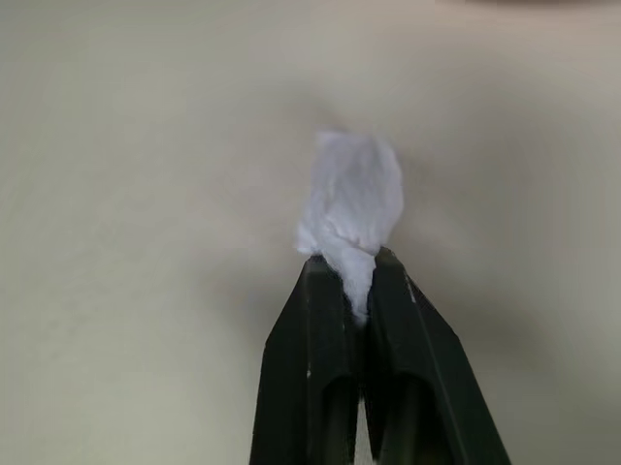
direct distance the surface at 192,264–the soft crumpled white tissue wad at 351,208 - 2.0 in
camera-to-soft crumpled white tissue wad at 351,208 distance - 3.3 in
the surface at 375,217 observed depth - 3.3 in
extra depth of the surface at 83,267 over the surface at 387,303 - 1.8 in
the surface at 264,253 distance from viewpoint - 4.0 in
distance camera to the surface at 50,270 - 4.4 in
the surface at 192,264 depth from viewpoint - 4.2 in
